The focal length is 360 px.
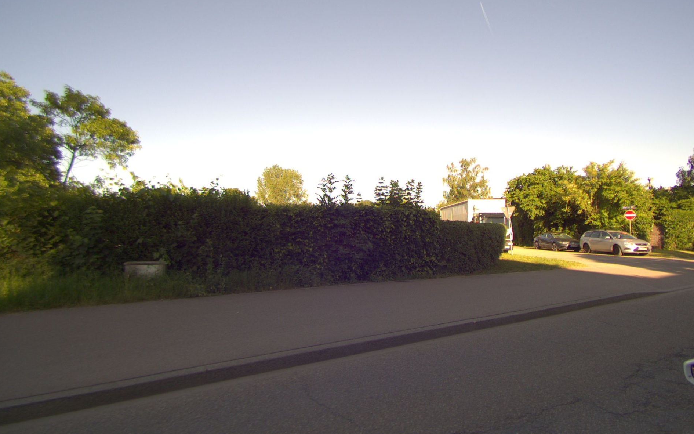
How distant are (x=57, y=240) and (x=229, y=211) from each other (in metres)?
3.68

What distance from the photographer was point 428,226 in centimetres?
1082

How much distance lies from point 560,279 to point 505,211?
11.2 meters

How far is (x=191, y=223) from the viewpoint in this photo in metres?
8.15

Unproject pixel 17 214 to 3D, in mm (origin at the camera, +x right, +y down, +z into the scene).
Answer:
(-6839, -57, 7582)

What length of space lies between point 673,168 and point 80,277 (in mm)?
68646

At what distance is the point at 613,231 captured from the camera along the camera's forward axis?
79.7 ft

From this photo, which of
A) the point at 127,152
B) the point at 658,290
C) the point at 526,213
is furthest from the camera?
the point at 526,213

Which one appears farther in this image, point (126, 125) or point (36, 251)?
point (126, 125)

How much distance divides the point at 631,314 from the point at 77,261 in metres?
10.8

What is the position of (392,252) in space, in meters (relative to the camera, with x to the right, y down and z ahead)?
(1.29, 0.95, 10.15)

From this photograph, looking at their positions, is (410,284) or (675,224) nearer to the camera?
(410,284)

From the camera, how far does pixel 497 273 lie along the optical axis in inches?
447

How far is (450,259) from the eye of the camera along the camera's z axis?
37.9 feet

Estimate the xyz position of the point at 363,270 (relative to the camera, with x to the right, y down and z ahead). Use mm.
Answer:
(446, 1387, 9843)

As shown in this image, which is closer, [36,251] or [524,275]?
[36,251]

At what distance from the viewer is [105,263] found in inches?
306

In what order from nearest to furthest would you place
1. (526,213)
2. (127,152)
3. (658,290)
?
(658,290), (127,152), (526,213)

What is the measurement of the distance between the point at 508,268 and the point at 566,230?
21784mm

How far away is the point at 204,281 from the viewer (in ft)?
26.0

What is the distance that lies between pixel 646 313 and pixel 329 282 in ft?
21.6

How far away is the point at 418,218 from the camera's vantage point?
34.6ft

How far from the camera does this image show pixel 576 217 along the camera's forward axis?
30.6 m
